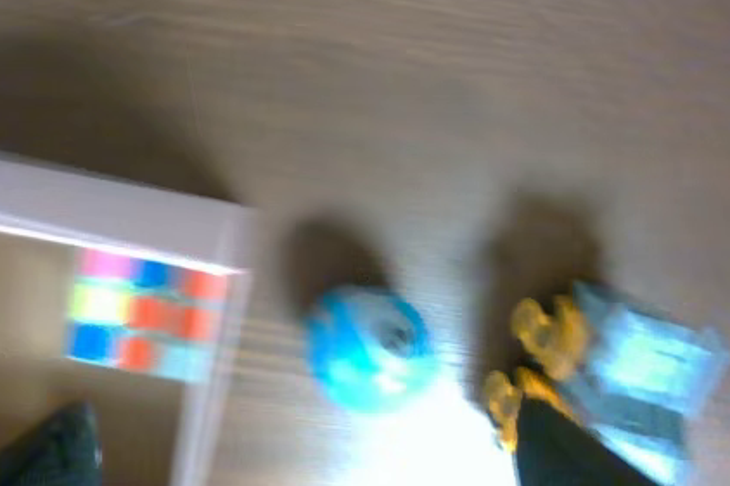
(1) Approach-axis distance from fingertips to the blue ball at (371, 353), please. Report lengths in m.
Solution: 0.128 meters.
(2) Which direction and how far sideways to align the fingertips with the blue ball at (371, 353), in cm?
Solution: Right by 3.4 centimeters.
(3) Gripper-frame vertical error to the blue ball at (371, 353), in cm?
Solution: Down by 8.2 centimeters.
